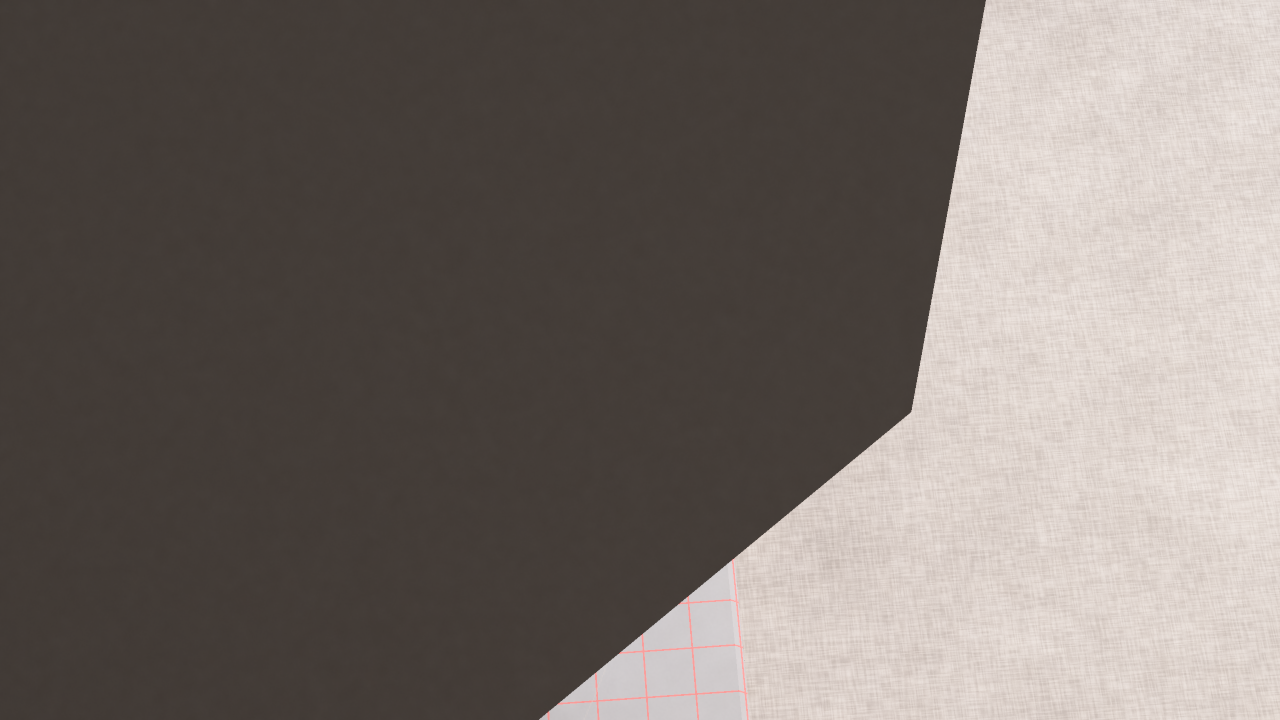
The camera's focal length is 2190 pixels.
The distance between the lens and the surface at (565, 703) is 520 mm.
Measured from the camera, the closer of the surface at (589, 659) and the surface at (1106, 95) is the surface at (589, 659).
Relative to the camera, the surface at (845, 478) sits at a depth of 1346 mm.
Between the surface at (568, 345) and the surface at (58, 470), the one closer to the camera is the surface at (58, 470).
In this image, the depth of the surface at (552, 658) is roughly 383 mm.
